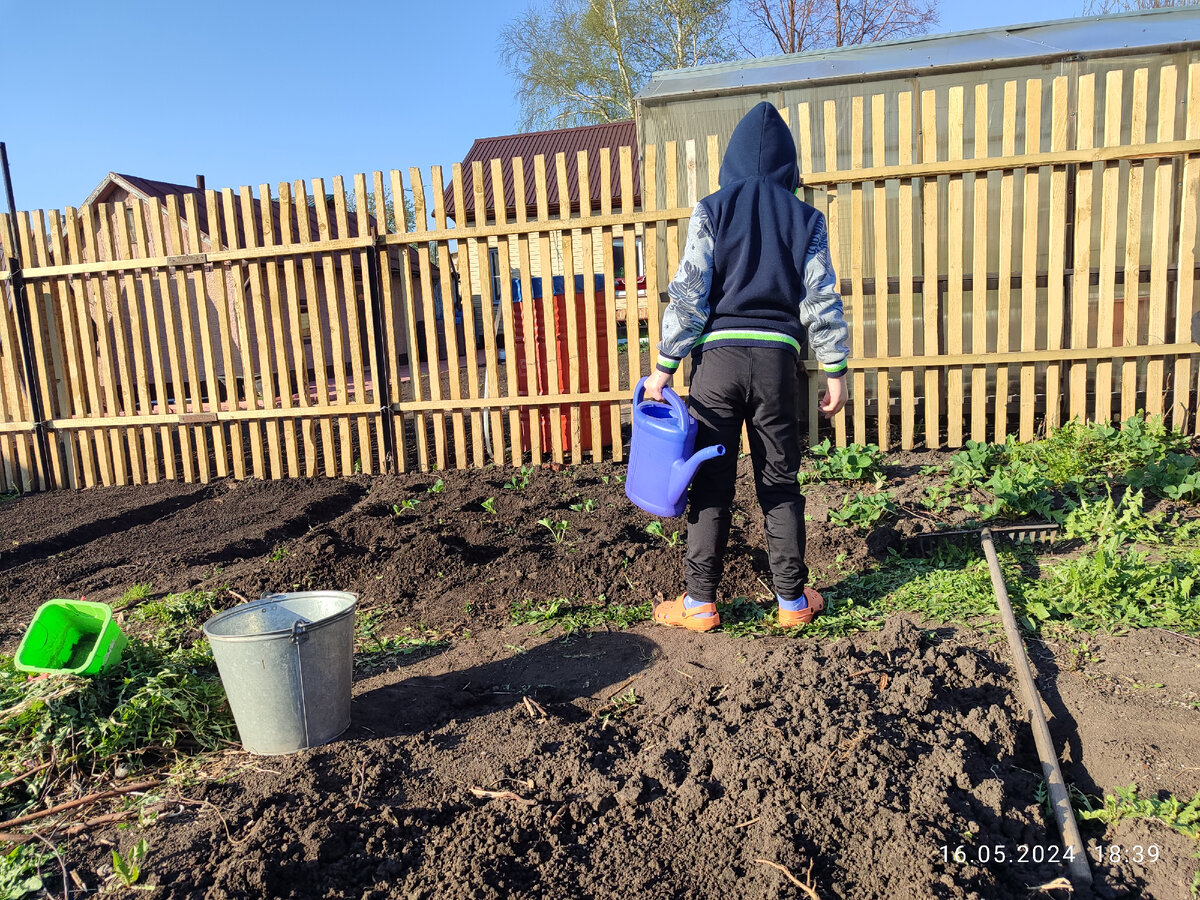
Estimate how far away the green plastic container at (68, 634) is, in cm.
256.6
